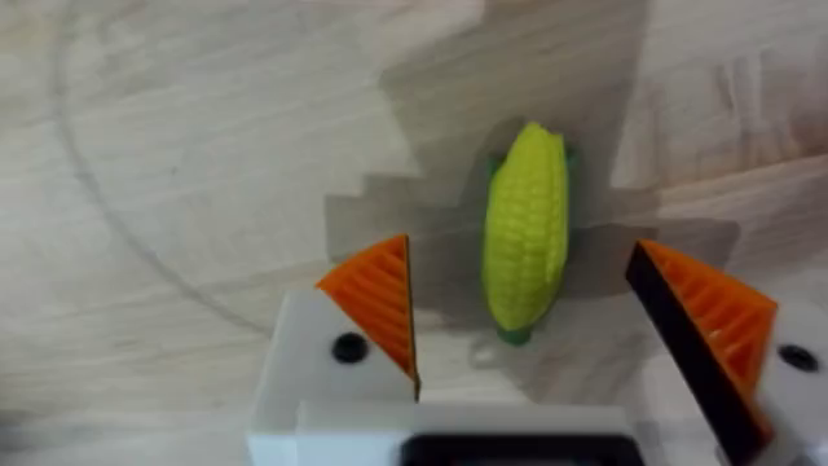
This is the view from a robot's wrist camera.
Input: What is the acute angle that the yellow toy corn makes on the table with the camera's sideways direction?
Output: 90°
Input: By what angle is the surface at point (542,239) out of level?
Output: 8°
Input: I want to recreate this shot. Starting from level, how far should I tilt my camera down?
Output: 63°
